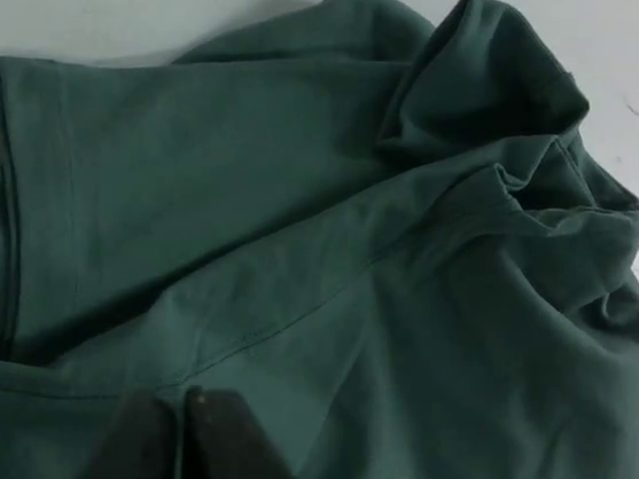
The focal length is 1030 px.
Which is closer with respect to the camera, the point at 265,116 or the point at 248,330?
the point at 248,330

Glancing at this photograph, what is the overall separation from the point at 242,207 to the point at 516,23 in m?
0.130

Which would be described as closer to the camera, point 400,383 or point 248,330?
point 248,330

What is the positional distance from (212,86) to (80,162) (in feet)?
0.231

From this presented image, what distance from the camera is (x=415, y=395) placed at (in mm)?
427

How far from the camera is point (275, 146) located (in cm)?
41.7

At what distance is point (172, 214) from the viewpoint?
1.267 feet

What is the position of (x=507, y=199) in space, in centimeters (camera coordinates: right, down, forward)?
(7.0, -1.5, 40.5)

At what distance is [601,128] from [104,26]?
0.260m

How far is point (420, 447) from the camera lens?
0.427 metres

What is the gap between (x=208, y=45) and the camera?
436 millimetres

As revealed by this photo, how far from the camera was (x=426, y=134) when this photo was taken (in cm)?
43.4

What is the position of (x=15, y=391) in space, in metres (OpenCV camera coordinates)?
(-0.102, 0.052, 0.341)

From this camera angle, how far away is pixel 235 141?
0.413 meters

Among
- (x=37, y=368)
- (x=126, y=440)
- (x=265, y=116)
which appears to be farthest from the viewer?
(x=265, y=116)

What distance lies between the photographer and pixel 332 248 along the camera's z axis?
1.324ft

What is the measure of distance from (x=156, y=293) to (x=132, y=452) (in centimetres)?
28.1

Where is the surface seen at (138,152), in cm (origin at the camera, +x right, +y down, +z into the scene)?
(-6.9, -3.3, 39.3)

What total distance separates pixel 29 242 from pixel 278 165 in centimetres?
10.9

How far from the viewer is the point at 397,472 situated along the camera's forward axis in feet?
1.371

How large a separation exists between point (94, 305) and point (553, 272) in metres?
0.182

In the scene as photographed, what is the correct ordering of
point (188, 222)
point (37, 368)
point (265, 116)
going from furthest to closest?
point (265, 116) > point (188, 222) > point (37, 368)
